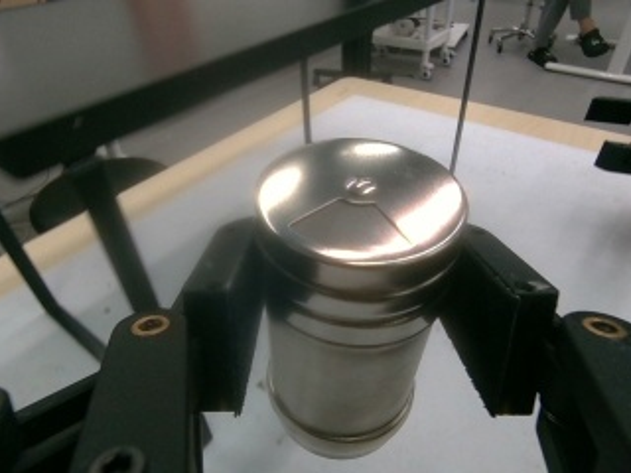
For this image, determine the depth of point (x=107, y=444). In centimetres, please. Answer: 4.6 centimetres.
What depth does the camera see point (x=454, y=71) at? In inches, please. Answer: 104.6 inches.
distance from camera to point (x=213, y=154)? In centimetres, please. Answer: 58.2 centimetres.
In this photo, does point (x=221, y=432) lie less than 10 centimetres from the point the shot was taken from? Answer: No.
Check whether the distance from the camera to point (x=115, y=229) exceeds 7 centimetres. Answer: Yes.
